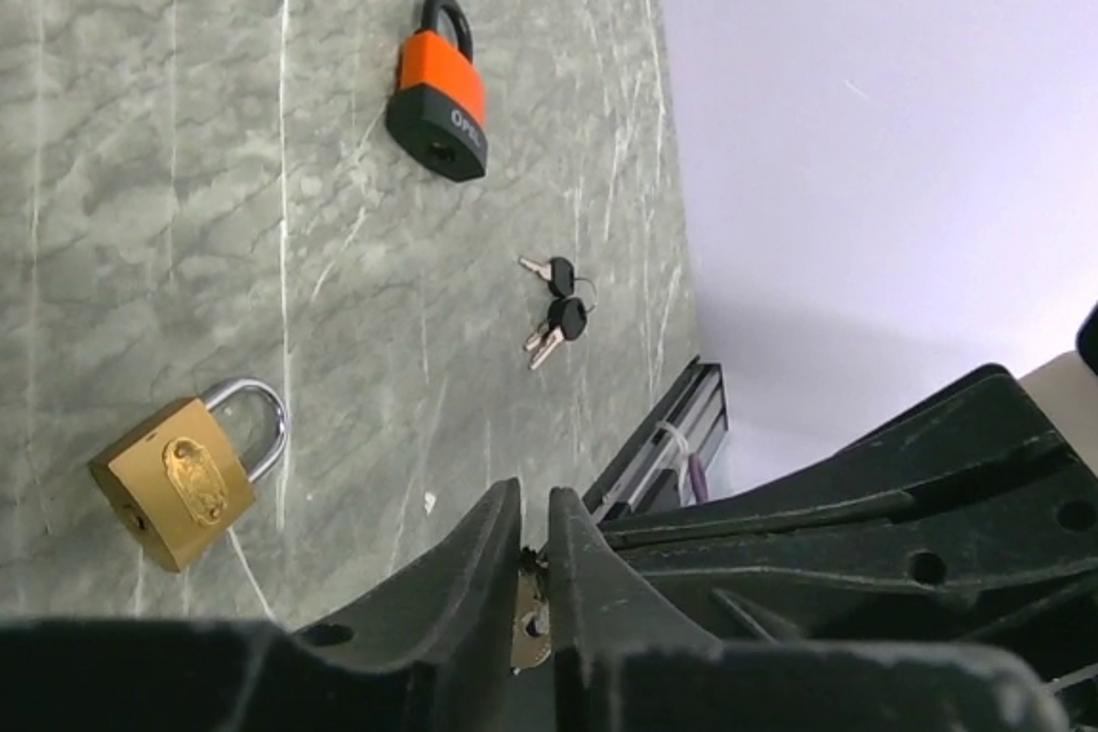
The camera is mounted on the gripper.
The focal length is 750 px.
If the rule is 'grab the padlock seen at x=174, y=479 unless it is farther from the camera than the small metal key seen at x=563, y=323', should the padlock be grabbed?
yes

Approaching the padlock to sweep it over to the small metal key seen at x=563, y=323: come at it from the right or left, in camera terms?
left

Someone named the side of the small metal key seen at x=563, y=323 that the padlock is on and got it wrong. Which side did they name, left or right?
right

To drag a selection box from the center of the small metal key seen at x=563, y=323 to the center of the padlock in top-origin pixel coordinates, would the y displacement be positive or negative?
positive

